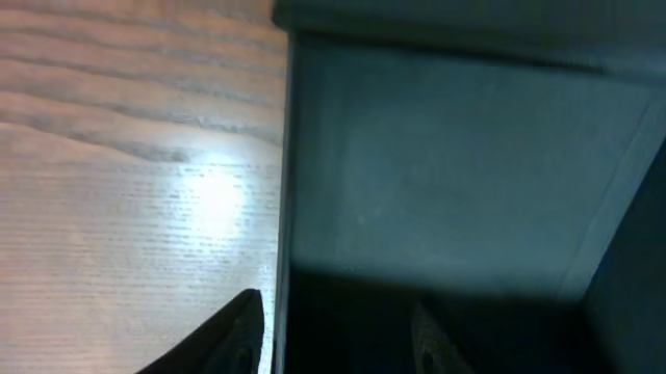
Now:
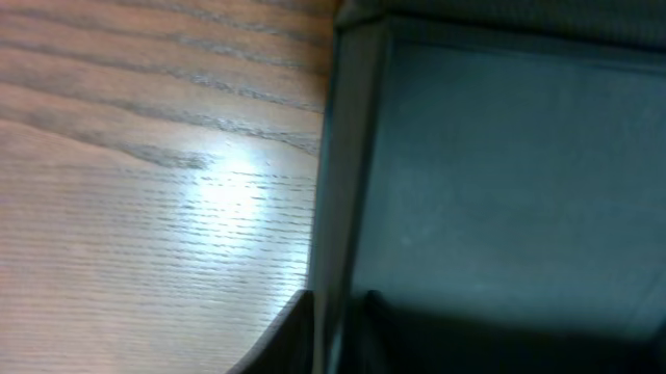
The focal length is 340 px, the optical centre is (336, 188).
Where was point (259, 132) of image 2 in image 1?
[233, 127]
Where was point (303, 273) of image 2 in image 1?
[276, 252]
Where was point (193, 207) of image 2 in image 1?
[178, 195]
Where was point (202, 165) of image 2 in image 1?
[185, 158]
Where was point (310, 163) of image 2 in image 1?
[278, 154]
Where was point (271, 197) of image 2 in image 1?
[246, 185]
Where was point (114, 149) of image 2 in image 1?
[107, 146]
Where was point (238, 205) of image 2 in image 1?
[218, 192]
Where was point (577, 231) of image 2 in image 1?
[511, 205]
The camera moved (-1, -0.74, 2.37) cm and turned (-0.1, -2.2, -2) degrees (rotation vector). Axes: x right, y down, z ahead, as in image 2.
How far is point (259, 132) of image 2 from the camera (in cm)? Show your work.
Same point in image 1: (233, 127)
Lens distortion: small
Without the rotation = (233, 127) rotated by (0.1, 2.2, 2) degrees = (249, 124)
Shift in x = 249 - 259 = -10 px
Pixels from centre = 249 - 336 = -87 px
Depth = (focal length · move right - pixels from centre · move ahead) / shift = (340 · (-1) - (-87) · 2.37) / (-10) = (-340 - (-206.19)) / (-10) = -133.81 / (-10) = 13.4 cm
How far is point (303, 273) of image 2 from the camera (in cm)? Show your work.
Same point in image 1: (276, 252)
Lens distortion: small
Without the rotation = (276, 252) rotated by (0.1, 2.2, 2) degrees = (287, 249)
Shift in y = 249 - 273 = -24 px
Pixels from centre = 249 - 188 = 61 px
Depth = (focal length · move down - pixels from centre · move ahead) / shift = (340 · (-0.74) - 61 · 2.37) / (-24) = (-251.6 - 144.57) / (-24) = -396.17 / (-24) = 16.5 cm
